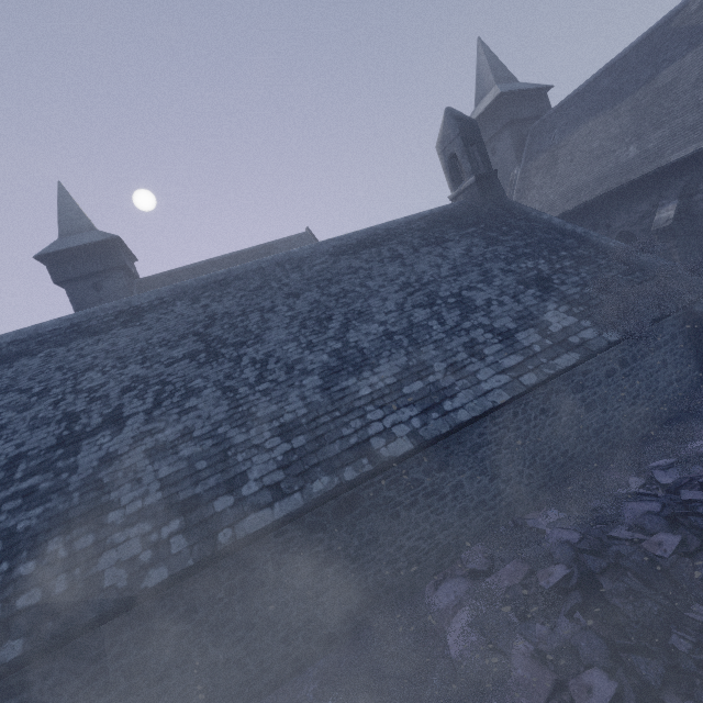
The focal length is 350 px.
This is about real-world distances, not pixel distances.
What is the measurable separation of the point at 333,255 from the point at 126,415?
332 inches

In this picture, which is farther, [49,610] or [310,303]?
[310,303]

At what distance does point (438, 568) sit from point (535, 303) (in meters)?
7.65

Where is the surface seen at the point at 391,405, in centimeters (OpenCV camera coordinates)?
(92, 125, 806)

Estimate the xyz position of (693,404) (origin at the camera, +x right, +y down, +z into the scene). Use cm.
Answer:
(974, 152, 1001)

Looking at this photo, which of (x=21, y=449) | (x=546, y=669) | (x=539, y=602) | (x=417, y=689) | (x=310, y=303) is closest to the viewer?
(x=546, y=669)

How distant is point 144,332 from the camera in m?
10.5

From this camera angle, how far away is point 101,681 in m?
5.58

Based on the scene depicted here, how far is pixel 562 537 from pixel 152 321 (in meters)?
12.0

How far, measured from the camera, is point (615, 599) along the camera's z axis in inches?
195

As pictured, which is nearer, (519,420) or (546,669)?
(546,669)

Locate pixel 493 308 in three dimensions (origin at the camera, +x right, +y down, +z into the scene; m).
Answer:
(4.21, -1.28, 10.41)

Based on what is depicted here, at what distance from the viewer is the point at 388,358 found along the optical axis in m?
9.12

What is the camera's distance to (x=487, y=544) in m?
7.59

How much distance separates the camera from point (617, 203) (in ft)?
51.5

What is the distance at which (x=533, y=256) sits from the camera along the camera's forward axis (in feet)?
40.4

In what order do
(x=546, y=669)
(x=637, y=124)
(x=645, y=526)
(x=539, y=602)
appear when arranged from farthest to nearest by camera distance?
(x=637, y=124) → (x=645, y=526) → (x=539, y=602) → (x=546, y=669)

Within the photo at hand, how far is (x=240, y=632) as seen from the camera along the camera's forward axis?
6246mm

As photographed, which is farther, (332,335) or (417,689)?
(332,335)

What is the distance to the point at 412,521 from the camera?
7.39m

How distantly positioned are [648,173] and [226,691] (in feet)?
67.5

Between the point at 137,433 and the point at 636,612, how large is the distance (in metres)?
9.31

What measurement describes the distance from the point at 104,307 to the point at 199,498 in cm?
804
